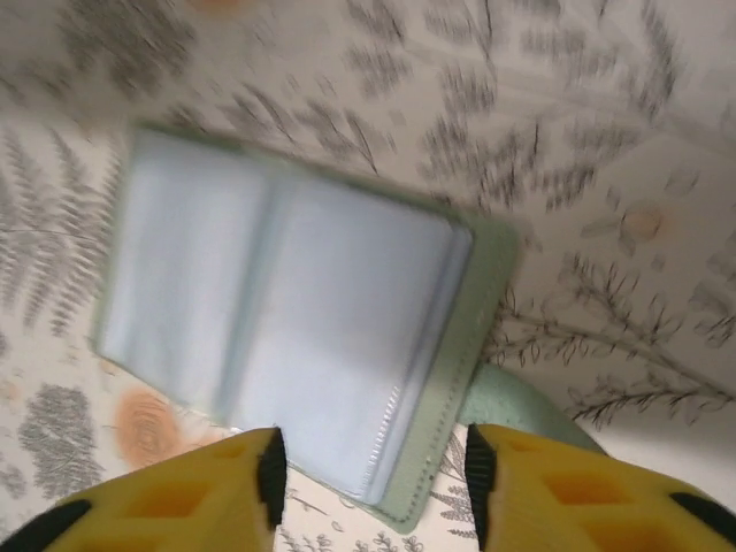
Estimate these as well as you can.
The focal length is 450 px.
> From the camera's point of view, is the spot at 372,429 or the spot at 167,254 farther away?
the spot at 167,254
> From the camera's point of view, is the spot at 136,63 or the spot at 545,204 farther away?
the spot at 136,63
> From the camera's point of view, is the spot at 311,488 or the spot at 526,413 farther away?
the spot at 311,488
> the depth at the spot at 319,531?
0.16 metres
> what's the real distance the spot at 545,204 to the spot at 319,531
0.14 metres
